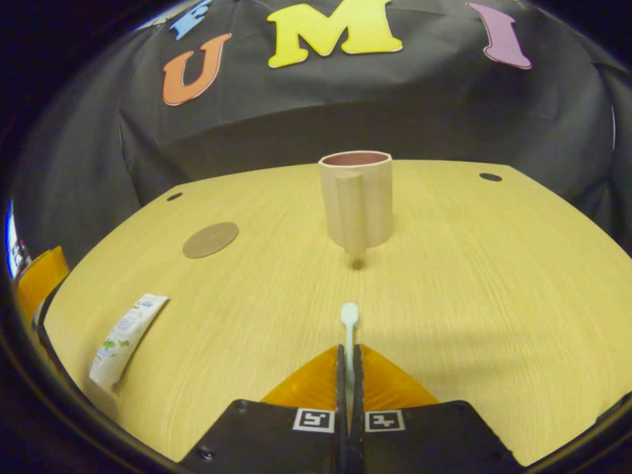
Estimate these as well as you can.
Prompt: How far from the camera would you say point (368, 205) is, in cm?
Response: I'd estimate 21.8 cm.

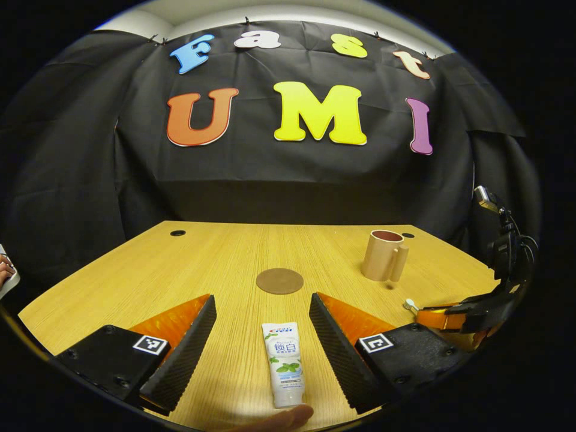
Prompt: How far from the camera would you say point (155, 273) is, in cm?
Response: I'd estimate 30.1 cm.

